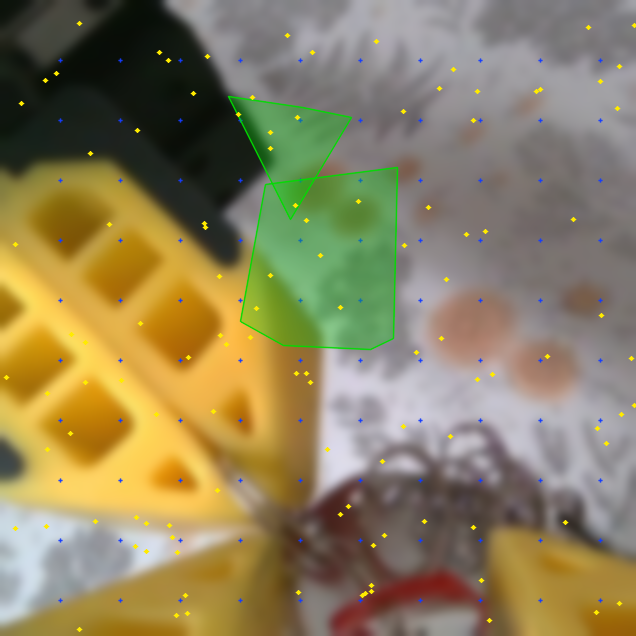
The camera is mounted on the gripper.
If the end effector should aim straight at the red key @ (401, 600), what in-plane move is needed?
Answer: It needs 0.3 cm right and 1.7 cm down.
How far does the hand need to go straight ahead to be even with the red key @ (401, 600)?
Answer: 0.9 cm.
